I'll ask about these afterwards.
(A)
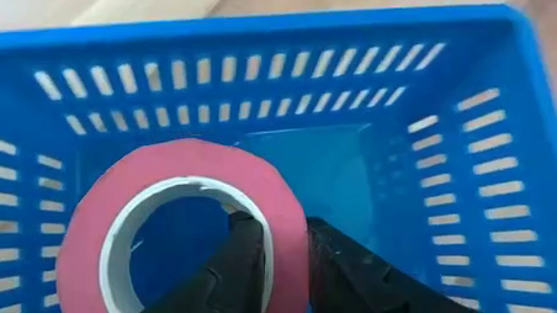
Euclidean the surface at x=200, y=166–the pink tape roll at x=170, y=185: 1 centimetre
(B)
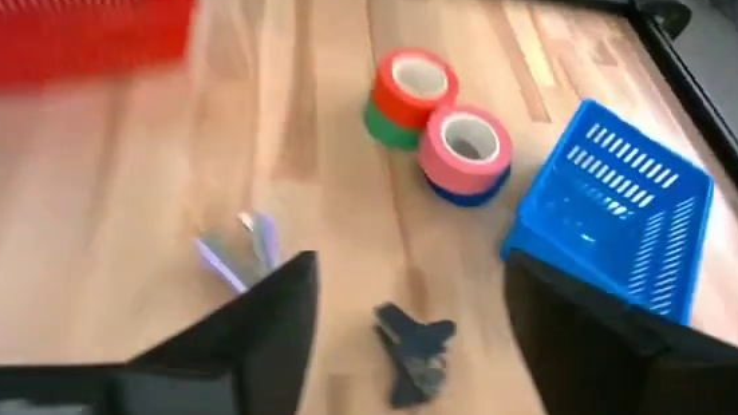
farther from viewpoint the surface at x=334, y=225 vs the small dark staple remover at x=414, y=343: the surface at x=334, y=225
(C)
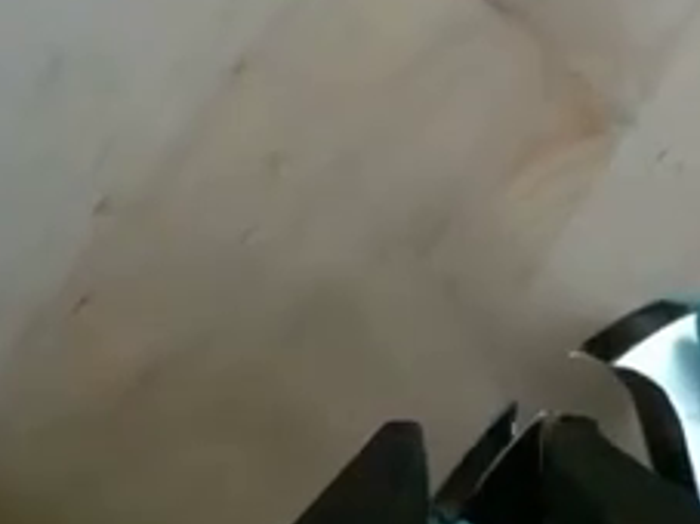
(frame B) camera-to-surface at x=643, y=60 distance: 50 centimetres
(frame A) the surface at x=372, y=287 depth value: 7 centimetres
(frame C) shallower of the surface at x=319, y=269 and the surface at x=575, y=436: the surface at x=575, y=436
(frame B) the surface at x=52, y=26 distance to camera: 27 centimetres
